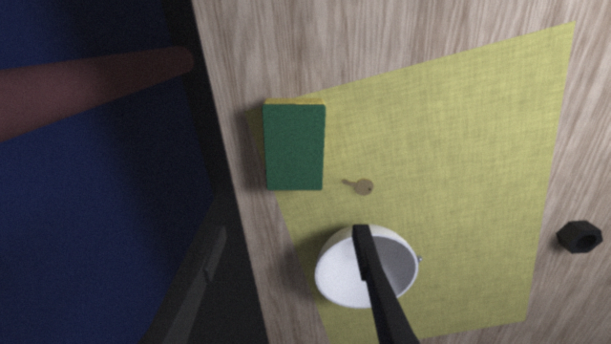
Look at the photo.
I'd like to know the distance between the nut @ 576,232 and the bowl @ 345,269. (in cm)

About 29.8 centimeters.

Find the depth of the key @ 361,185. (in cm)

Estimated at 32.6 centimeters.

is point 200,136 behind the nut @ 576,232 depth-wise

yes

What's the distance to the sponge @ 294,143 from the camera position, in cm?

Looks like 26.9 centimeters.

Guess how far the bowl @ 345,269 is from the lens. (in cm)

That's 37.9 centimeters.

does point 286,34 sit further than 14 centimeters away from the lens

yes

